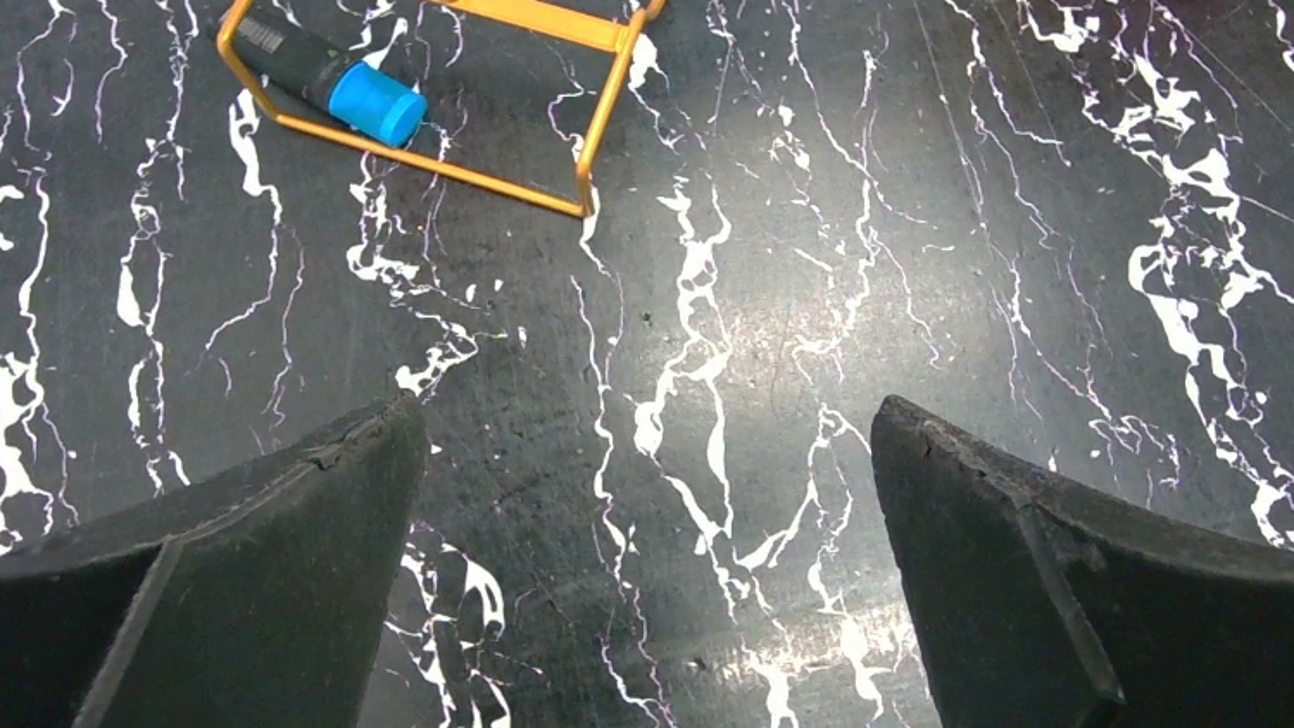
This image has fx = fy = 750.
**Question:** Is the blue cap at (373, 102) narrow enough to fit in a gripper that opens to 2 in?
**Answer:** Yes.

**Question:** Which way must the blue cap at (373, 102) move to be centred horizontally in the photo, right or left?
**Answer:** Right.

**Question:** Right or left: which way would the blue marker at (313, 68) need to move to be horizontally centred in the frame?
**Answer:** Right.

